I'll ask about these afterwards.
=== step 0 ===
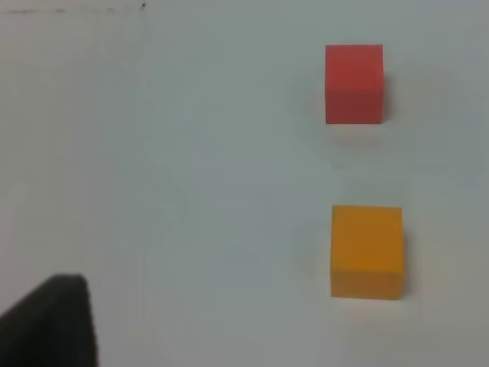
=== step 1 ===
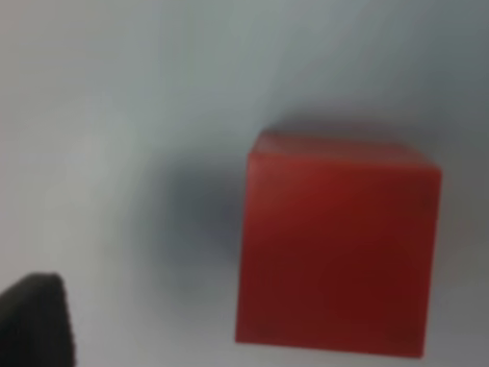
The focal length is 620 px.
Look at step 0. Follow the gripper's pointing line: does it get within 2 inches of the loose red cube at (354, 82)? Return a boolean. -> false
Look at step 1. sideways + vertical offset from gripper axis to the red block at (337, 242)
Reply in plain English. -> Slide 0.3 inches to the right and 0.1 inches up.
